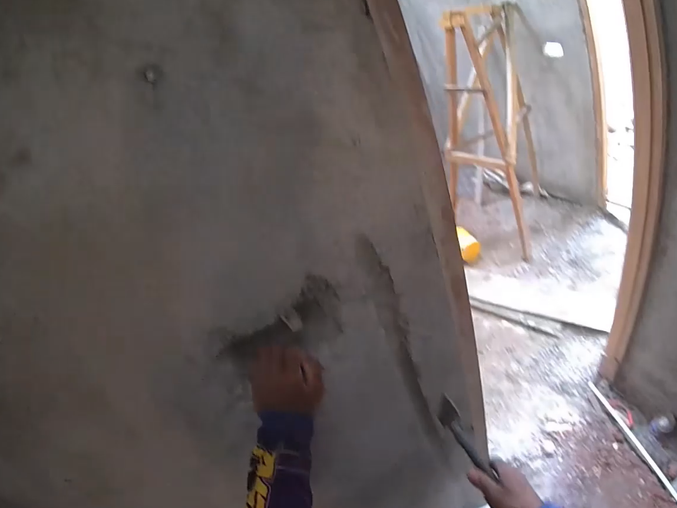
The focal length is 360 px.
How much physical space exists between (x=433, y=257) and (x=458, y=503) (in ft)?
3.471

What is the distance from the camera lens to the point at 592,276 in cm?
181.1

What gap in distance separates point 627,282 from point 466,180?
209.5 cm

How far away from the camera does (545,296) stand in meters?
1.880

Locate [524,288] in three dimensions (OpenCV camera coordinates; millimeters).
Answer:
(1141, 211, 2017)

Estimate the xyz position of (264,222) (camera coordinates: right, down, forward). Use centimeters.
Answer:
(-8.3, -3.6, 40.2)

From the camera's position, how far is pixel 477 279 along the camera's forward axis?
86.17 inches

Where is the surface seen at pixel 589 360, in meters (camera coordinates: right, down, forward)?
(1.218, 0.520, 1.404)

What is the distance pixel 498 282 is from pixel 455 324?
1732mm

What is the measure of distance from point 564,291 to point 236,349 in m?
2.009

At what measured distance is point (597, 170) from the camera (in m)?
2.058

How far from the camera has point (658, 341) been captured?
0.928 m

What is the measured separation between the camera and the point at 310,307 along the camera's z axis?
52.0cm

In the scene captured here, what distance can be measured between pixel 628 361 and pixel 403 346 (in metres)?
1.223

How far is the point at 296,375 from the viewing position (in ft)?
1.586

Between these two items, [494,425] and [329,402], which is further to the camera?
[494,425]

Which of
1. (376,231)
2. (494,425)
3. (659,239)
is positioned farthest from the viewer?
(494,425)

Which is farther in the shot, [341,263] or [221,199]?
[341,263]

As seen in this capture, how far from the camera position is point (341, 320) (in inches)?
20.09

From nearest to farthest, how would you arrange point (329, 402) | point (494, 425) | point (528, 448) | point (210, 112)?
1. point (210, 112)
2. point (329, 402)
3. point (528, 448)
4. point (494, 425)

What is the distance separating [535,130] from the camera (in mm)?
2435

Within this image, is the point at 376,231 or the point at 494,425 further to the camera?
the point at 494,425

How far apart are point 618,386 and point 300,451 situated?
4.846 ft
